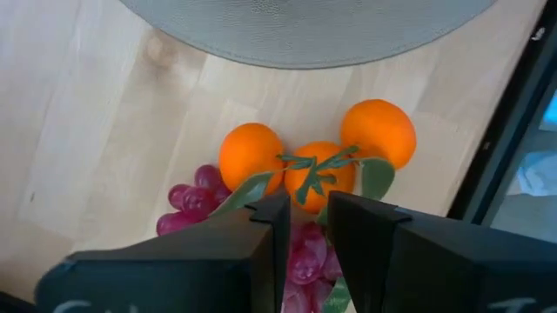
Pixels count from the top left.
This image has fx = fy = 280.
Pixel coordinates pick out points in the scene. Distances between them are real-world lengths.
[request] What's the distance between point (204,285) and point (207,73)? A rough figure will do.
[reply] Looks like 7in.
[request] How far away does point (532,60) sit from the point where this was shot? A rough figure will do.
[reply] Around 7in.
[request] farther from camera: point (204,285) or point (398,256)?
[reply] I think point (398,256).
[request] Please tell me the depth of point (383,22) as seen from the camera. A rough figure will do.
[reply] It's 7in away.
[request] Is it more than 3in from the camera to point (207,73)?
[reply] yes
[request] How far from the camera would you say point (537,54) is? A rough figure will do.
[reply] Roughly 7in.
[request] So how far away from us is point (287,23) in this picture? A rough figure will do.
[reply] I'd say 7in.
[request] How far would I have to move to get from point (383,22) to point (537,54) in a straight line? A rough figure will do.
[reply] I'd say 4in.
